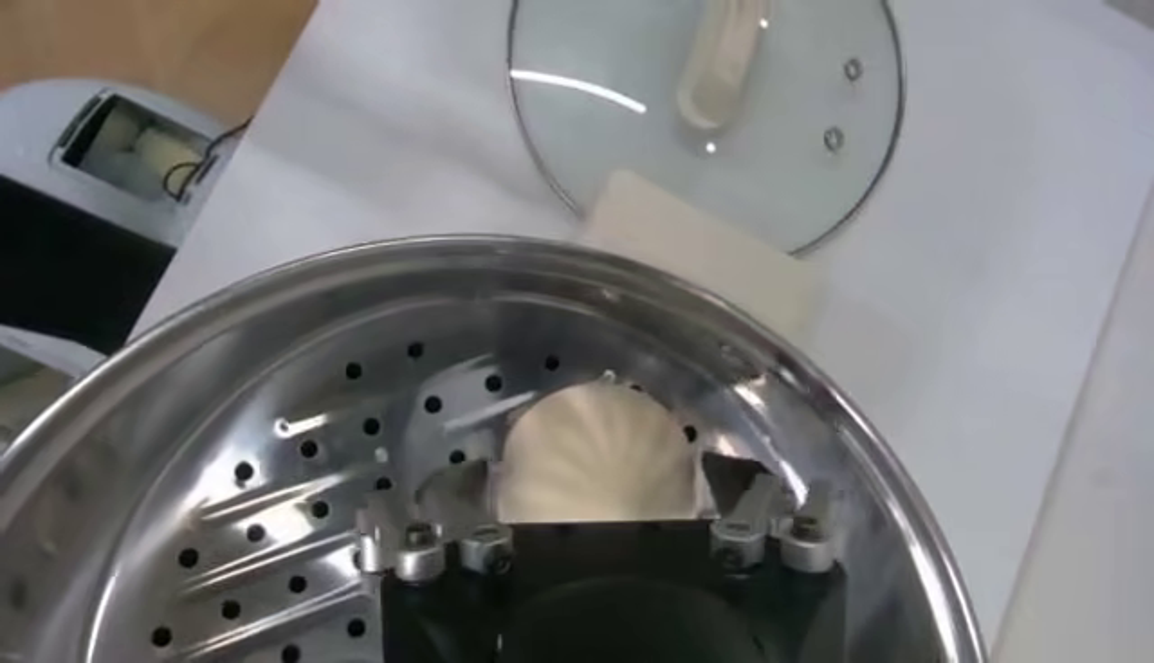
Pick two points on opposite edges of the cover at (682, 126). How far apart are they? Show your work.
Physical size ≈ 27.5 cm
Edges: (523, 126), (898, 126)
Apparent size = 898 − 523 = 375 px
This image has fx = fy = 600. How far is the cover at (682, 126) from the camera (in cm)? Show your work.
Depth = focal length × physical size ÷ apparent size = 600 × 27.5 ÷ 375 = 44.0 cm
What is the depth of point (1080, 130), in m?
0.452
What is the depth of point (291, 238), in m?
0.374
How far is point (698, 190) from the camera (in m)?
0.410
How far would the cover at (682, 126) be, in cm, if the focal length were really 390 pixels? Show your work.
Depth = focal length × physical size ÷ apparent size = 390 × 27.5 ÷ 375 = 28.6 cm
